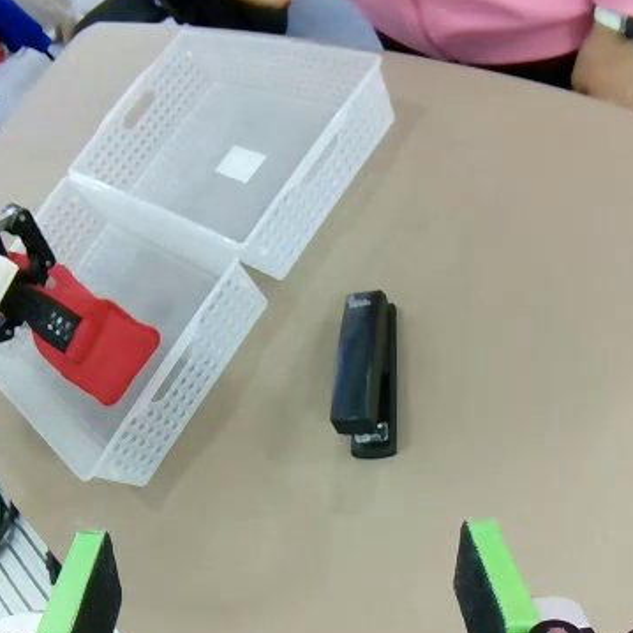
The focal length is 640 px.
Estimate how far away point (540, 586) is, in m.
0.363
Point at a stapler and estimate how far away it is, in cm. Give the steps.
Pixel: (362, 372)
Opposite edges: (364, 291), (364, 457)
Apparent size = 457 - 291 = 166 px
Physical size ≈ 11.9 cm
Distance from the camera = focal length * physical size / apparent size = 640 * 11.9 / 166 = 45.9 cm
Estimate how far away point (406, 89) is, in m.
0.576
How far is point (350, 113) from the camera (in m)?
0.505
